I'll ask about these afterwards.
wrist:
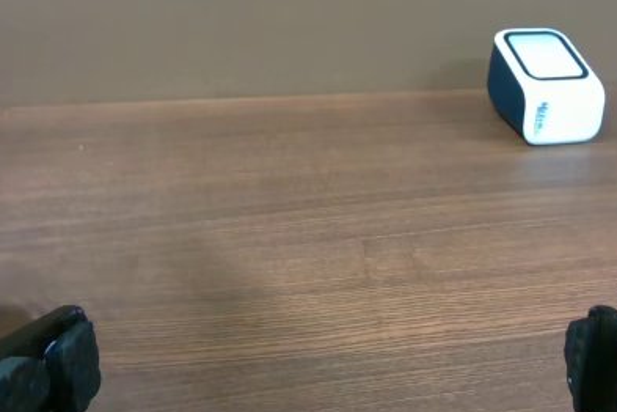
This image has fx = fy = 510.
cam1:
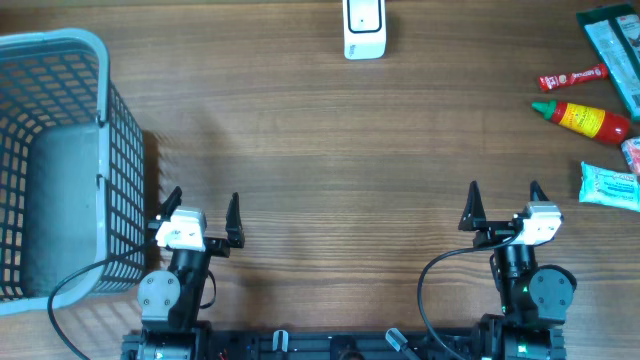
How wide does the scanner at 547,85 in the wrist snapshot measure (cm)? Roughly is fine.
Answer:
12
